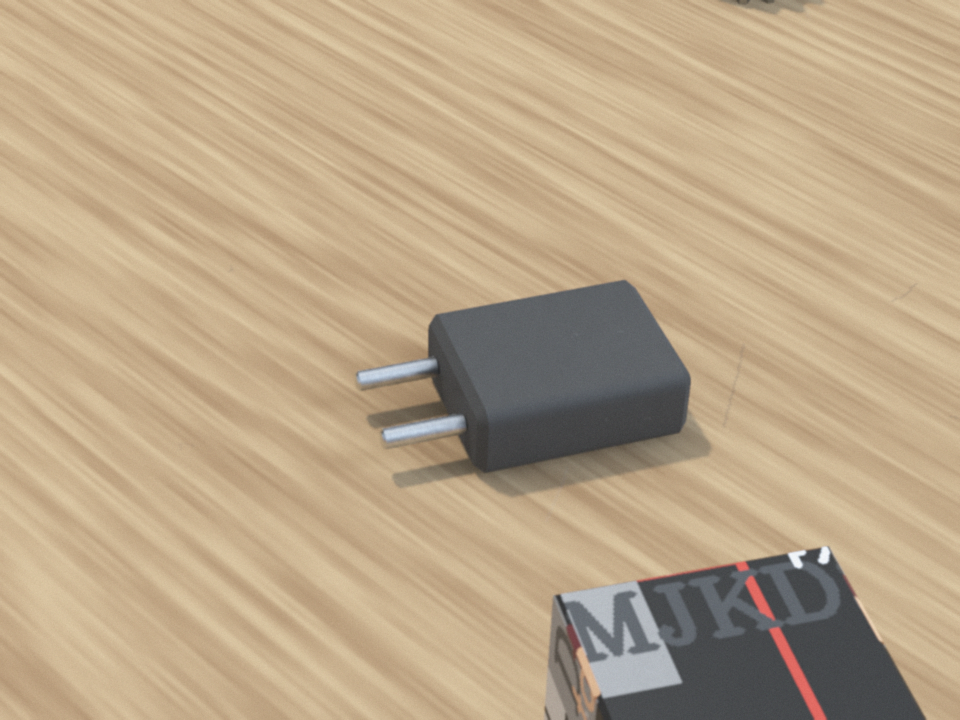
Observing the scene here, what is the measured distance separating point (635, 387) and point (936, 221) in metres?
0.12

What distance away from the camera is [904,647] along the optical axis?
38.1cm

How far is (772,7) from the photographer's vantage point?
0.57m

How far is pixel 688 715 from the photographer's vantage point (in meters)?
0.26

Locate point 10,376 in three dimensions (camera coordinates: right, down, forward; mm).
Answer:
(-101, 4, 434)

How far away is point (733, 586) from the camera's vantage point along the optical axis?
27.3cm

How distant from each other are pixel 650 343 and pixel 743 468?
1.28 inches

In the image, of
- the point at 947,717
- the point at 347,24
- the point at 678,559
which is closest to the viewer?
the point at 947,717

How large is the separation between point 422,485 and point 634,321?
58 mm

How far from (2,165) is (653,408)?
0.18 metres

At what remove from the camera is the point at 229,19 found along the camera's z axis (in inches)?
21.76

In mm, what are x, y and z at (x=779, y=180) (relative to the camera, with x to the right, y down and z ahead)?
(75, -45, 500)

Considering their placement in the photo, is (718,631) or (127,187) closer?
(718,631)

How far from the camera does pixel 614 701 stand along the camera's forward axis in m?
0.26

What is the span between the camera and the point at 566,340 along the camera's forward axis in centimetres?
42.1

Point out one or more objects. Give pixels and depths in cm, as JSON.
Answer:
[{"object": "plug", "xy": [545, 377], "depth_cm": 41.2}]

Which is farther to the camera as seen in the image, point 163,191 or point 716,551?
point 163,191

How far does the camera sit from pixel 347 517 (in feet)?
1.32
